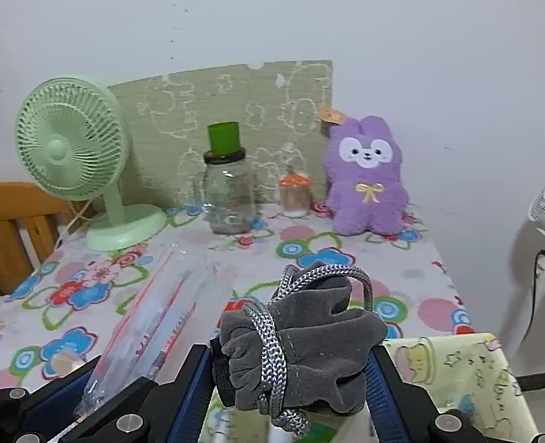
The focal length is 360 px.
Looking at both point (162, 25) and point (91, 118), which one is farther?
point (162, 25)

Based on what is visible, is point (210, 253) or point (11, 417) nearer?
point (11, 417)

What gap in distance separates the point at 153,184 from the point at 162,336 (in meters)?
0.66

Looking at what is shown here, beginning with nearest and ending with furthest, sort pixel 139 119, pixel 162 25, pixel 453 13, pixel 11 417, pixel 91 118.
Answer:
pixel 11 417, pixel 91 118, pixel 453 13, pixel 162 25, pixel 139 119

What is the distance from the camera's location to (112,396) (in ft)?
0.40

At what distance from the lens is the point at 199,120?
0.69 metres

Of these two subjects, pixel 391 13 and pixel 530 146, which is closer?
pixel 391 13

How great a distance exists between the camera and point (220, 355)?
0.368 feet

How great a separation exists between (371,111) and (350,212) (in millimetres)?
218

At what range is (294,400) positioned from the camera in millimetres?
100

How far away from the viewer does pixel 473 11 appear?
0.52m

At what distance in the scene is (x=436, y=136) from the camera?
64.0 cm

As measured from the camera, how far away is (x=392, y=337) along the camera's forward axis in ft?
1.20

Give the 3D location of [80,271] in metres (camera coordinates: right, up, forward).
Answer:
(-0.332, -0.078, 0.550)

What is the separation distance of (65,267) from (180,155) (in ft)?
1.05

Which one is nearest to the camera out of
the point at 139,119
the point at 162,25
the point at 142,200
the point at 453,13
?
the point at 453,13

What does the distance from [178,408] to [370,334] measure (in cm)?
6.6

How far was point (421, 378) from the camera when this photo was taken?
0.770 feet

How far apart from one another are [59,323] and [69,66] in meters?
0.56

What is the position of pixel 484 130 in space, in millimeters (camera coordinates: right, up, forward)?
(423, 196, 618)

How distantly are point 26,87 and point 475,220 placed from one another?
108.8 centimetres

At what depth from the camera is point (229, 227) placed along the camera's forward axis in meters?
0.61

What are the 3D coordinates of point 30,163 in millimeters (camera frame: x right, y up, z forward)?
(-418, 112, 511)
